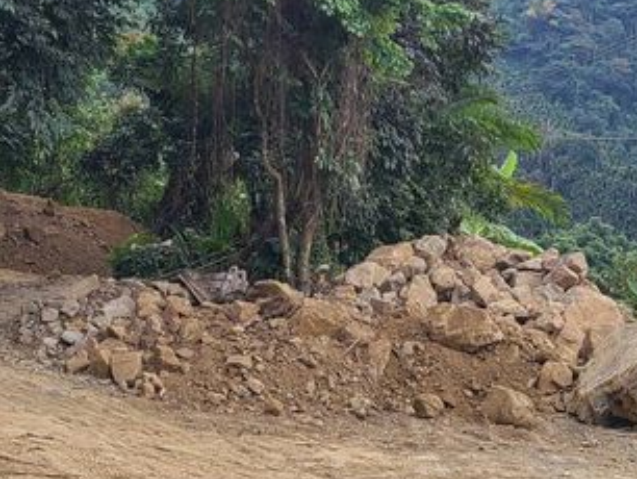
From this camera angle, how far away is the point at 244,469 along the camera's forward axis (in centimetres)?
790

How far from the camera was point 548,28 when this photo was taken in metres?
56.6

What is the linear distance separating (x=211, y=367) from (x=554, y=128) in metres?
36.7

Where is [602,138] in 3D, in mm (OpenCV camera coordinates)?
(12208, -4343, 46740)

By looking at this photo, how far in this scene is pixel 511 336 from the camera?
10354 mm

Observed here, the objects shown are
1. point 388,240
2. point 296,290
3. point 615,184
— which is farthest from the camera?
point 615,184

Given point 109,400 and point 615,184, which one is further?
point 615,184

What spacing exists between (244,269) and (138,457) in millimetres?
4942

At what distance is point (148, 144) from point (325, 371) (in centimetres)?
636

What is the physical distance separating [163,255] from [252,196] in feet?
4.98

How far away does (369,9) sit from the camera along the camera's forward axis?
1096 centimetres

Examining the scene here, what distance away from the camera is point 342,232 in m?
13.2

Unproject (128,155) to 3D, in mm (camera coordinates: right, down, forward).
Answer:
(-2634, -1166, 15505)

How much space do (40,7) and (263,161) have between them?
2.88m

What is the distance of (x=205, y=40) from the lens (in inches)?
482

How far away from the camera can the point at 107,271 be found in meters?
15.5

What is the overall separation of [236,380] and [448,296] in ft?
9.20

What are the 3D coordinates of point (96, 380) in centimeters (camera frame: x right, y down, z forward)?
(-194, 124, 978)

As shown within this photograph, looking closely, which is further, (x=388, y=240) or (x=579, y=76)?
(x=579, y=76)

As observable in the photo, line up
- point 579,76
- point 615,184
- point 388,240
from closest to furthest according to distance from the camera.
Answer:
point 388,240
point 615,184
point 579,76

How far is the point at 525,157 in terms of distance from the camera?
40.6 metres

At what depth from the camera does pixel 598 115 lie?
51.0 m

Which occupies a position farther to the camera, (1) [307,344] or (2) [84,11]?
(2) [84,11]
